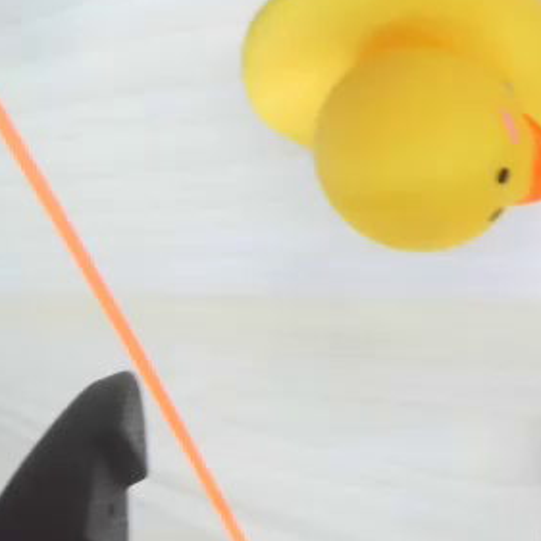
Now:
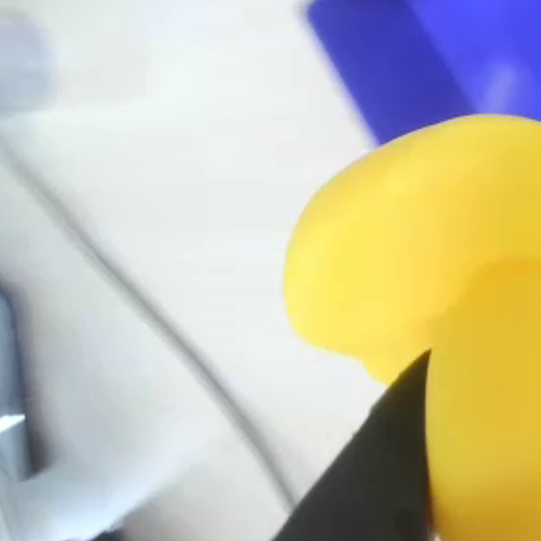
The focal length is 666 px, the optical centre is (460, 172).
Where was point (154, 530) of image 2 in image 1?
out of view
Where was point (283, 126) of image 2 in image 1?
out of view
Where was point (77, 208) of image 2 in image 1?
out of view
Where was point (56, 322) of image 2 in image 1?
out of view
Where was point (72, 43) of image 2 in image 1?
out of view
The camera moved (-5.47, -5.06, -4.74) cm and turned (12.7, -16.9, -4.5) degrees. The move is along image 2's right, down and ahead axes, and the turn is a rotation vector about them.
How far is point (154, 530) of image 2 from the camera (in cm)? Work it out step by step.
In image 1: out of view, so can't triangulate
Depth by eye ≈ 39.6 cm
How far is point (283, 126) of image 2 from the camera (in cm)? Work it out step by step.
In image 1: out of view, so can't triangulate
Depth by eye ≈ 30.5 cm
